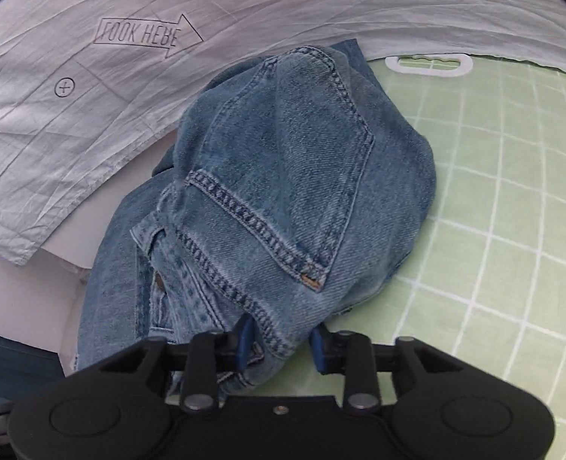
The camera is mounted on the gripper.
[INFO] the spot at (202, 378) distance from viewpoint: 0.063 m
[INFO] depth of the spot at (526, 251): 0.124 m
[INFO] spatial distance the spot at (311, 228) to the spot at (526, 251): 0.138 m
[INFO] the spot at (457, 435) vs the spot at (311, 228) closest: the spot at (457, 435)
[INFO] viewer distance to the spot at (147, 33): 0.256 m
